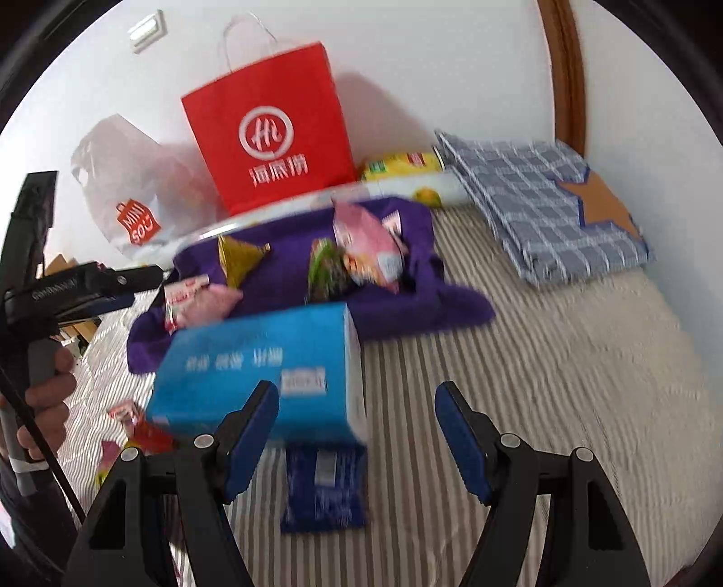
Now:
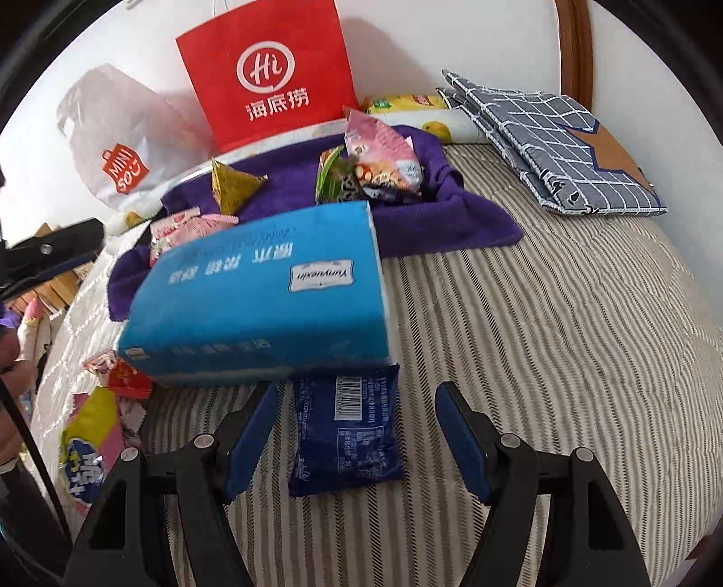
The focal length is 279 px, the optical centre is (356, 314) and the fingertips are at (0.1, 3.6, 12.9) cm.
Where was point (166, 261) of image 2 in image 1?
[183, 344]
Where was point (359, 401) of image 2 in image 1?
[334, 470]
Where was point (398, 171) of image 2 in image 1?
[378, 266]
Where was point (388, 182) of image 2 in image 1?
[369, 276]
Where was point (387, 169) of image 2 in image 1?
[368, 262]
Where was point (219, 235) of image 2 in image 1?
[225, 323]
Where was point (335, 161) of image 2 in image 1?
[324, 251]
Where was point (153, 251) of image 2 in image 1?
[168, 315]
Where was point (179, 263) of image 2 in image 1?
[194, 349]
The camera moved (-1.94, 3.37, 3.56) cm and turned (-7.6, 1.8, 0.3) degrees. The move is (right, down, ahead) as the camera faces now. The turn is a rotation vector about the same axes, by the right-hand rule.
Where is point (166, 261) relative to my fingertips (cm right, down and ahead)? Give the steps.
Same point in image 1: (183, 344)
Lens distortion: too large to triangulate
Estimated depth ≈ 14.7 cm
Right of the camera ≈ -12.2 cm
Down from the camera ≈ -3.4 cm
Offset = (right, down, depth) - fingertips = (-12.2, -3.4, 14.7) - (0.1, 3.6, 12.9) = (-12.3, -7.0, 1.8) cm
Is that point where the fingertips would close? no
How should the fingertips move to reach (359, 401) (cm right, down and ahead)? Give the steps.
Same point in image 1: (334, 470)
Lens distortion: too large to triangulate
Estimated depth ≈ 12.3 cm
Right of the camera ≈ 0.1 cm
Down from the camera ≈ 4.0 cm
Offset = (right, down, depth) - fingertips = (0.1, 4.0, 12.3) - (0.1, 3.6, 12.9) = (0.0, 0.4, -0.6) cm
Is that point where the fingertips would close? yes
